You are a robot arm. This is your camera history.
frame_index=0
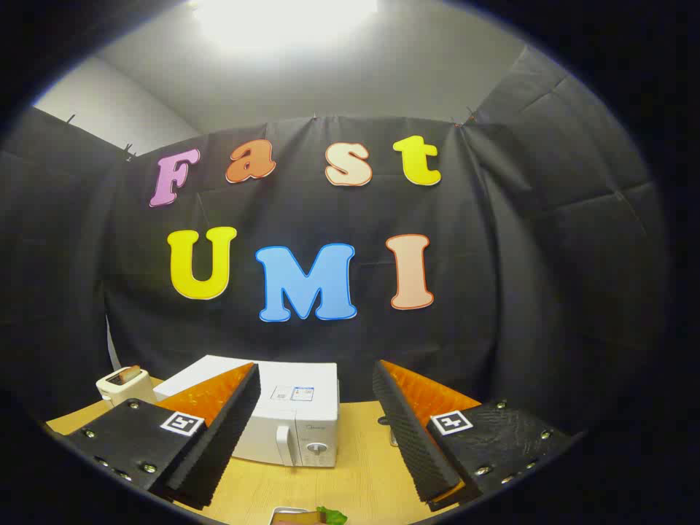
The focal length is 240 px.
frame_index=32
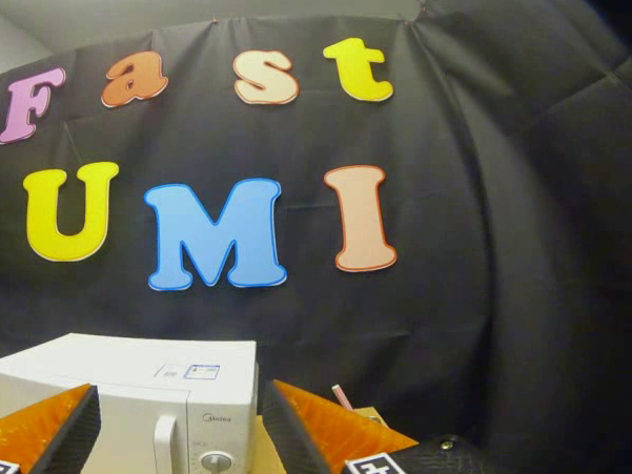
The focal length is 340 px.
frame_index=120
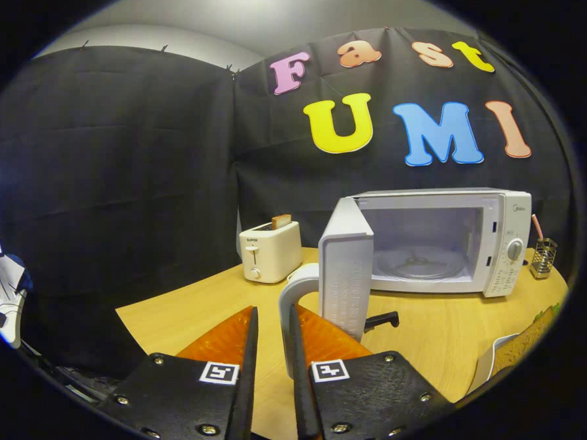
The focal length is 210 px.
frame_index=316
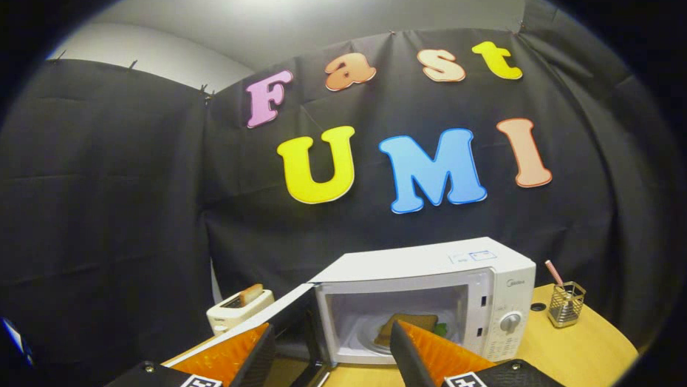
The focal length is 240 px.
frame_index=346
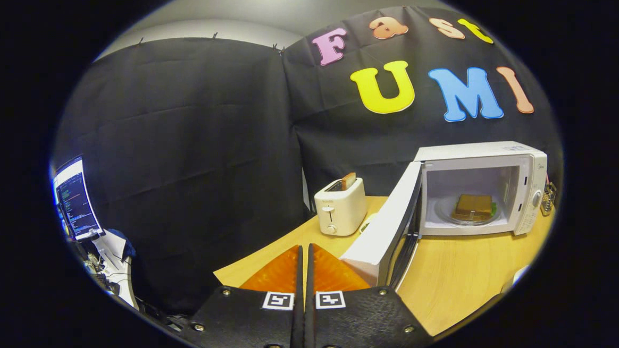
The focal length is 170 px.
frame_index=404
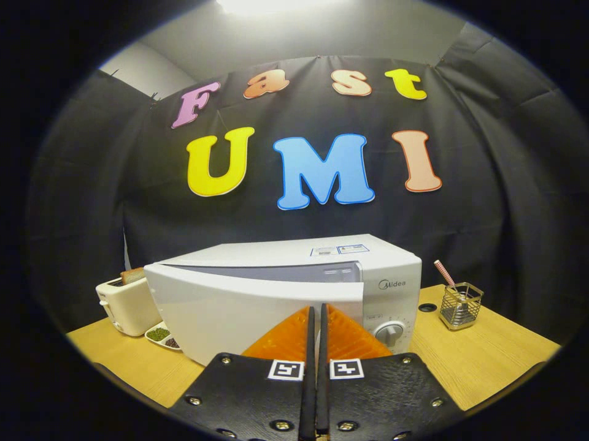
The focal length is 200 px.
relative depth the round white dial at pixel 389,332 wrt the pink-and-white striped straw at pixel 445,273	-163mm
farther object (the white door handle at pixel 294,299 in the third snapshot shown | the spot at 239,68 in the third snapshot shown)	the spot at 239,68 in the third snapshot shown
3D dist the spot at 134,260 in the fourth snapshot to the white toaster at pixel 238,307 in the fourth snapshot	544mm
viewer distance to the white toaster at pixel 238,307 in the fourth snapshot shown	489mm
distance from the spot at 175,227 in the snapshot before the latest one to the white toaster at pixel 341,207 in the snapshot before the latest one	710mm
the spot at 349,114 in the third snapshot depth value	786mm
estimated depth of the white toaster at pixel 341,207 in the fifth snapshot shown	509mm
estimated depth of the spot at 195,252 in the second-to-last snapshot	618mm
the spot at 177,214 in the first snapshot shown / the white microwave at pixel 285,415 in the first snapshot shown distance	914mm
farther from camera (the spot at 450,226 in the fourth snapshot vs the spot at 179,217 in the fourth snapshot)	the spot at 179,217 in the fourth snapshot
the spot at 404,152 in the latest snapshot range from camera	621mm
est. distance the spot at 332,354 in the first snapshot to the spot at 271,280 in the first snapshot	360mm
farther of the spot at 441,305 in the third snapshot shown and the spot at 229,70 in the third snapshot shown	the spot at 229,70 in the third snapshot shown
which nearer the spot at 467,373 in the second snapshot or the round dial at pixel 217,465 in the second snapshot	the round dial at pixel 217,465 in the second snapshot
